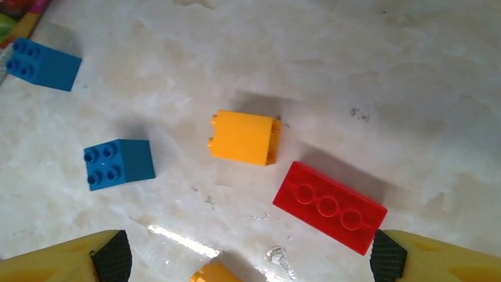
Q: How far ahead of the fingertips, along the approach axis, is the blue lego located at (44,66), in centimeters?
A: 18.7
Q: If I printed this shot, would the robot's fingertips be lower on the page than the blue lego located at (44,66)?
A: yes
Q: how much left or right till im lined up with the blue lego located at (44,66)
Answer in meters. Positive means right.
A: -0.165
